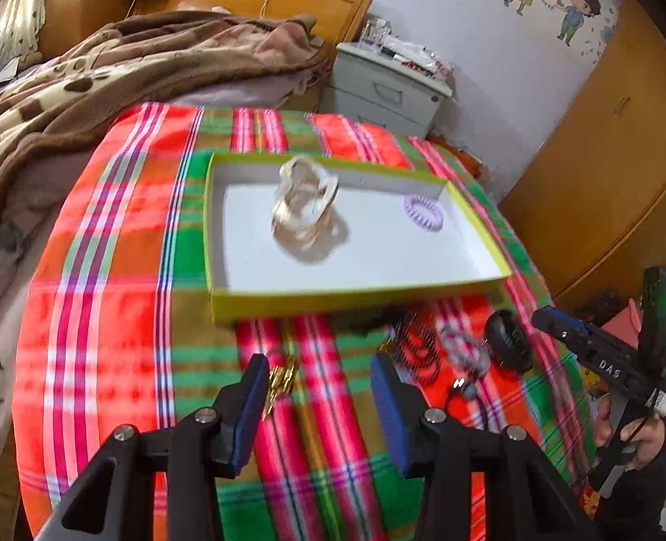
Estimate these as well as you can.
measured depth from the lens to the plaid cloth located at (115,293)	15.2 cm
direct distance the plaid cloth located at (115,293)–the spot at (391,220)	25.9 cm
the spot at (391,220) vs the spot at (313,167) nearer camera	the spot at (313,167)
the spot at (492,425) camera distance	18.4 cm
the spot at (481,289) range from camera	25.8 cm
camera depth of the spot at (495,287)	26.7 cm
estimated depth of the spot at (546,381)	23.4 cm
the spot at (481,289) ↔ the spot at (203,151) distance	32.7 cm
